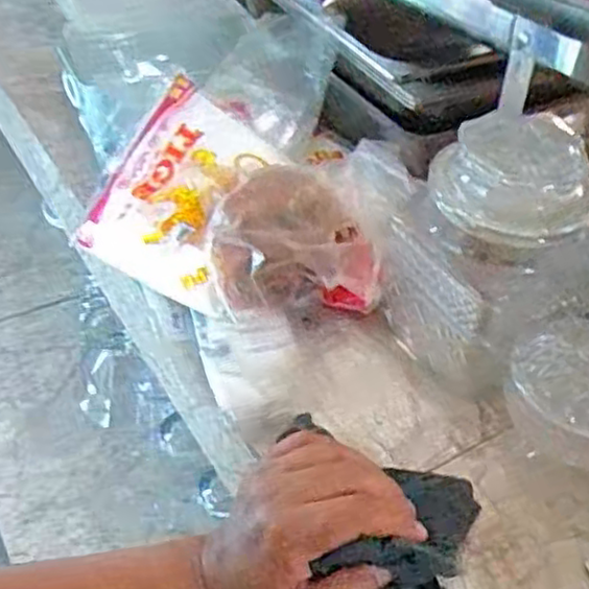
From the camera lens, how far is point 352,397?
493mm

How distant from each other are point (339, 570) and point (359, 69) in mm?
407

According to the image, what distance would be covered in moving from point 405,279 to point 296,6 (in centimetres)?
34.5

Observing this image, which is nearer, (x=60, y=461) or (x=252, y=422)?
(x=252, y=422)

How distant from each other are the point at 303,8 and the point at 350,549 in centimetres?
52.1

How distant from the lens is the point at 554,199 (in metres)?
0.427

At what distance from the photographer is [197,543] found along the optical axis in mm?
441

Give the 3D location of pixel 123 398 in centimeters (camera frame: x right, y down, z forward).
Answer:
(-19.2, 11.8, 85.3)

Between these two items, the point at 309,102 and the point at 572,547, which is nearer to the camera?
the point at 572,547

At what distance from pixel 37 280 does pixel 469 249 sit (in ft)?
2.411

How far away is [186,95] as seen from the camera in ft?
1.972

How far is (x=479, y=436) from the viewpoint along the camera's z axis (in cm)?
47.5

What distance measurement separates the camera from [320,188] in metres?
0.556

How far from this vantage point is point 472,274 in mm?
444

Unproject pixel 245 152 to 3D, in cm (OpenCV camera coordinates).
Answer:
(-3.7, -10.9, 58.1)

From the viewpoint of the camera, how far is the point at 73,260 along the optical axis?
40.83 inches

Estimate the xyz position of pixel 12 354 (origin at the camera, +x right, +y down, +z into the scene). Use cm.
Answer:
(-34.3, 7.4, 93.2)

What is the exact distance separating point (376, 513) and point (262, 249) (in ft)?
0.655

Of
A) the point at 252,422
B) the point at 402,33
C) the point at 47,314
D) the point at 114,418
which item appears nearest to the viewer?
the point at 252,422

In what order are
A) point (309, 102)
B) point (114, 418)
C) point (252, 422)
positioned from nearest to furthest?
point (252, 422) → point (309, 102) → point (114, 418)

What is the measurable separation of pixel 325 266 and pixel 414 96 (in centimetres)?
18.1

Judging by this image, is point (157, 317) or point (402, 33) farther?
point (402, 33)

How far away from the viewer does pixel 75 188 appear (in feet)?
2.298
